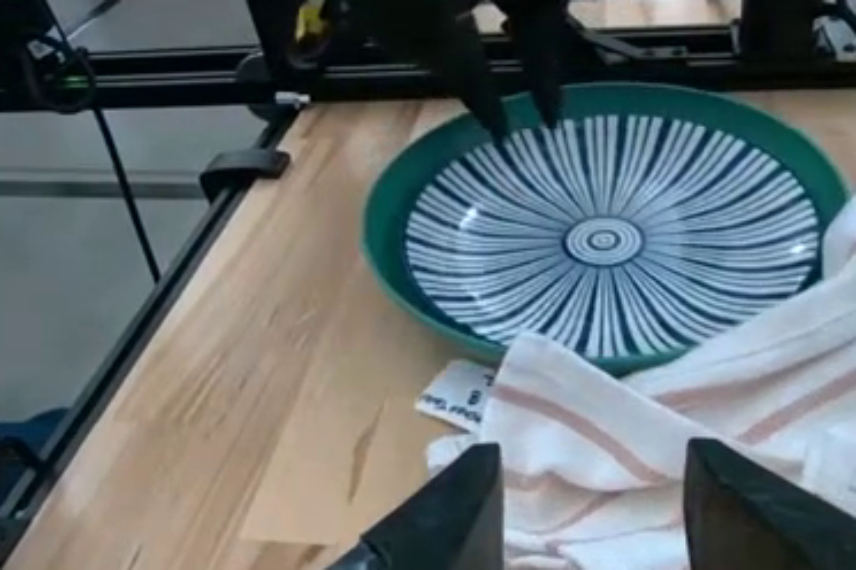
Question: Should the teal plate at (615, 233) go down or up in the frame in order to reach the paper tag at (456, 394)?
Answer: Down

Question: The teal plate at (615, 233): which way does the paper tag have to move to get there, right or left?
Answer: Right

